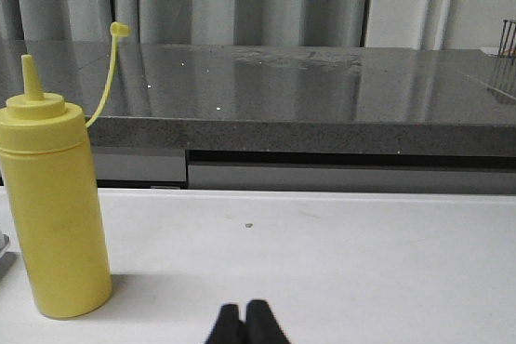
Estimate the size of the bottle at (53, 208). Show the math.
Actual span ≈ 20.0 cm
Endpoints: (27, 55), (72, 316)
Span in the image = √((72 - 27)² + (316 - 55)²) = 265 px
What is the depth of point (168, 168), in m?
0.597
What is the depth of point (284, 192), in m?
0.591
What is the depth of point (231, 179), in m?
0.603
